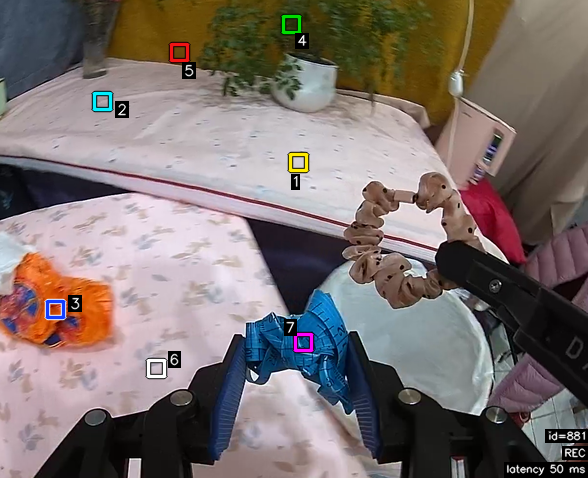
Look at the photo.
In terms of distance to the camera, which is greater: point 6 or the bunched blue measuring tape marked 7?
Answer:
point 6
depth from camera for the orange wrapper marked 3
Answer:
about 220 mm
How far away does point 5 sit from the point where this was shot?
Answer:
about 875 mm
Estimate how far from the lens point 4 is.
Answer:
about 602 mm
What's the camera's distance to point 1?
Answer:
about 505 mm
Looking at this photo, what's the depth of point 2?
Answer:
about 589 mm
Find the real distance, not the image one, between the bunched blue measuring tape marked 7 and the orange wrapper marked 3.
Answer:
about 268 mm
